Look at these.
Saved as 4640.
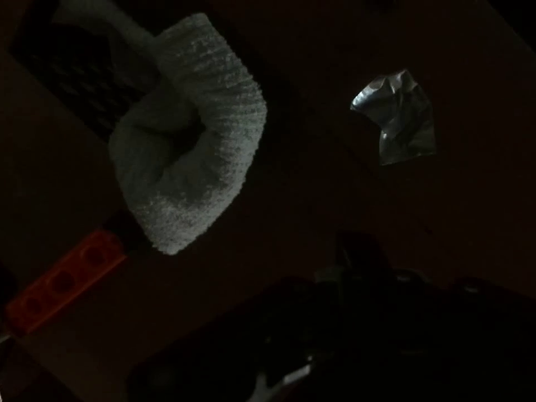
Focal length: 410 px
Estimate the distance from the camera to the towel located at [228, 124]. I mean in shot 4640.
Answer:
The depth of the towel located at [228, 124] is 22.0 centimeters.
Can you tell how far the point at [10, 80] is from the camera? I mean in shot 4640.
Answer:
In camera coordinates, the point at [10, 80] has a depth of 41.1 centimeters.
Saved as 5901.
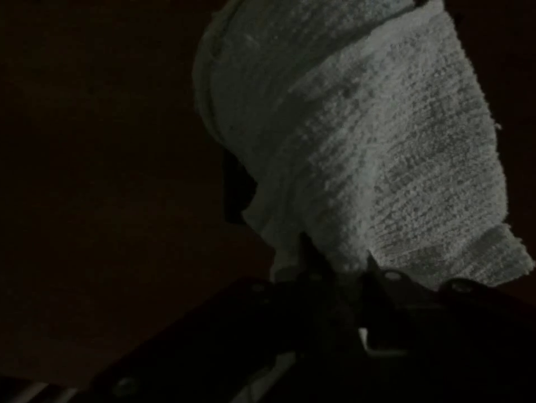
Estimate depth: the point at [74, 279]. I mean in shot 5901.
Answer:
Looking through the camera, the point at [74, 279] is about 48.2 centimeters away.
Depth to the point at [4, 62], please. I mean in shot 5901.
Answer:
In camera coordinates, the point at [4, 62] has a depth of 39.9 centimeters.
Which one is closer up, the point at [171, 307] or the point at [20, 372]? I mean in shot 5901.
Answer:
Between the point at [20, 372] and the point at [171, 307], the nearer to the camera turns out to be the point at [171, 307].
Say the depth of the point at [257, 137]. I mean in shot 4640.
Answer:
The point at [257, 137] lies at roughly 23.2 centimeters from the camera.
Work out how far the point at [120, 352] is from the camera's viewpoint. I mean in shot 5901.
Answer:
The range from the camera to the point at [120, 352] is 51.1 centimeters.
